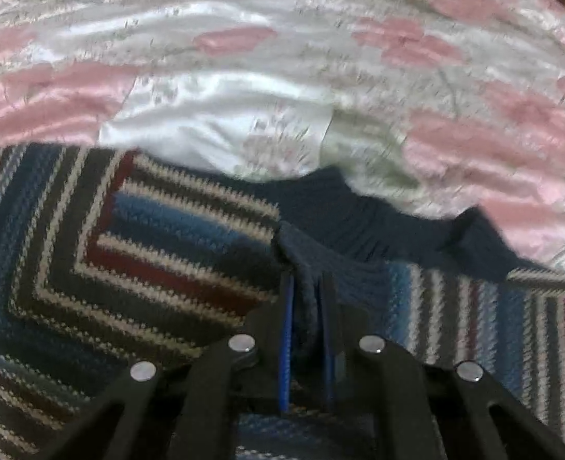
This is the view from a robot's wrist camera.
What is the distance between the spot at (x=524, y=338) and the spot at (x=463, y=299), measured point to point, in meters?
around 0.063 meters
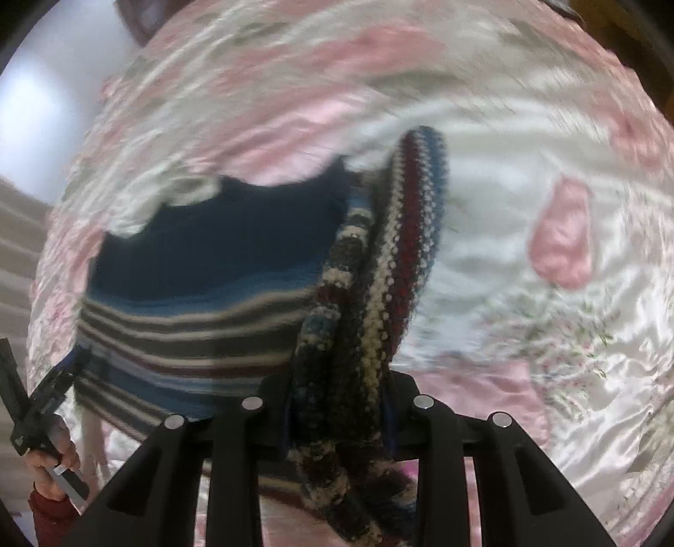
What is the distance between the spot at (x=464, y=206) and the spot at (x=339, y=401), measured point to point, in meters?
around 0.164 meters
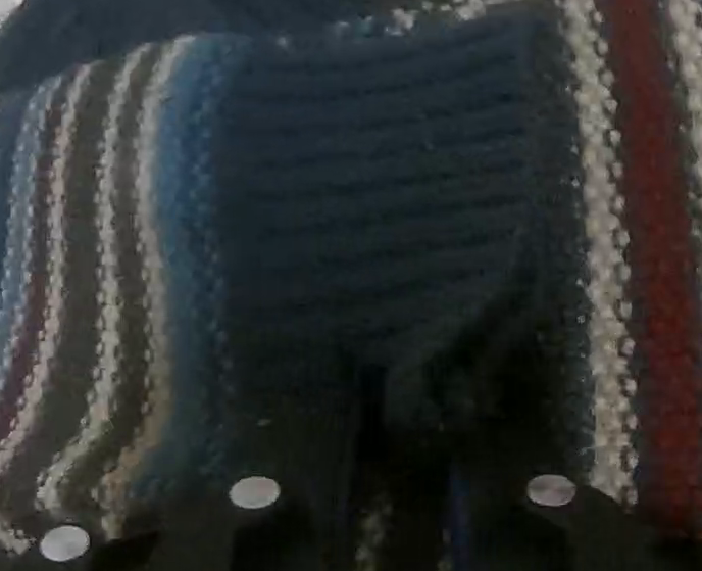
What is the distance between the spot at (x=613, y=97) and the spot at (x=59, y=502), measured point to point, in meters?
around 0.153 meters
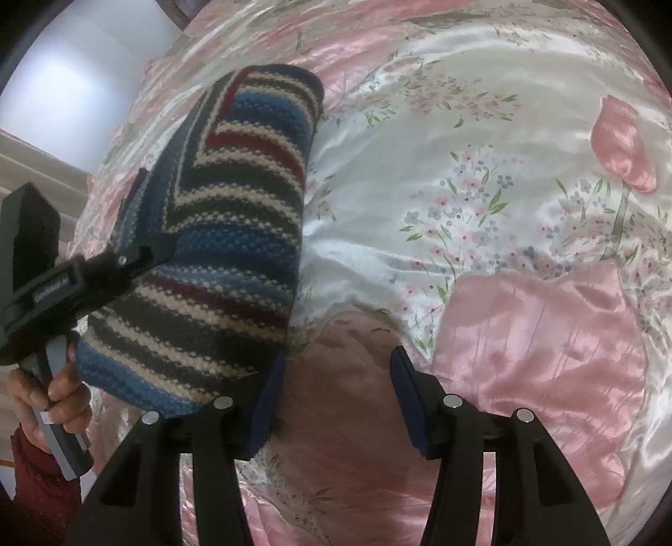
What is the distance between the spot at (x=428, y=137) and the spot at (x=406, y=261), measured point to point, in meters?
around 0.086 meters
